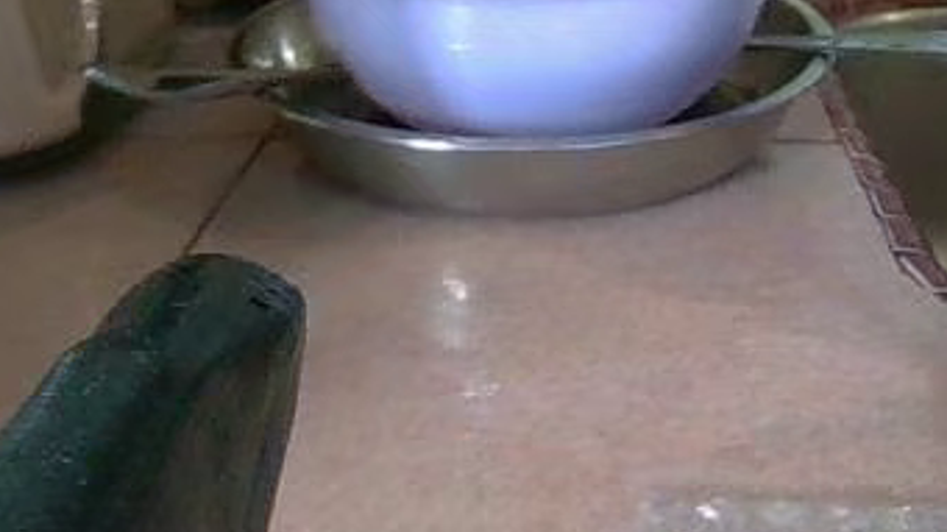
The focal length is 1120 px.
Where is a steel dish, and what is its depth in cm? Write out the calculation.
Pixel: (522, 149)
Edges: (298, 150), (777, 129)
Span in the image = √((777 − 298)² + (150 − 129)²) = 479 px
Real span ≈ 13.2 cm
Distance = focal length × real span / span in the image = 1120 × 13.2 / 479 = 30.9 cm
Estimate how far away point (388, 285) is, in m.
0.28
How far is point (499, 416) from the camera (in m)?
0.23
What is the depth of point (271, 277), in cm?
10.0
